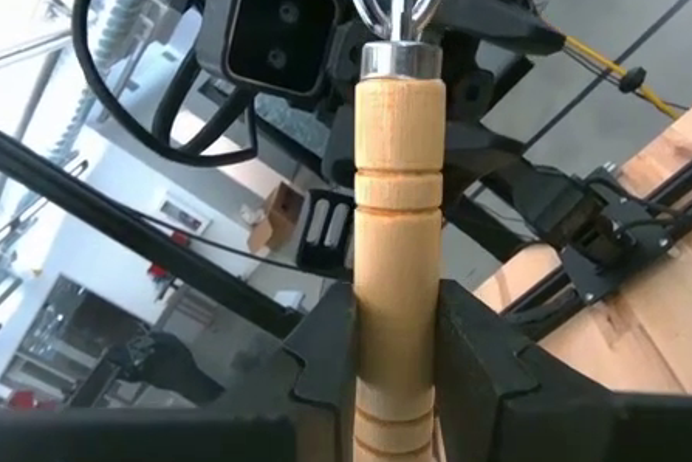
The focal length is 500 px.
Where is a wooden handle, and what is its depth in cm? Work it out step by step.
Position in the image: (400, 106)
Endpoints: (353, 285), (437, 287)
Apparent size = √((437 - 353)² + (287 - 285)²) = 84 px
True size ≈ 1.6 cm
Depth = focal length × true size / apparent size = 500 × 1.6 / 84 = 9.5 cm
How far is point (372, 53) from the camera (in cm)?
9.2
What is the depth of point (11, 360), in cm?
452.4
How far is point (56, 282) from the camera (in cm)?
464.6
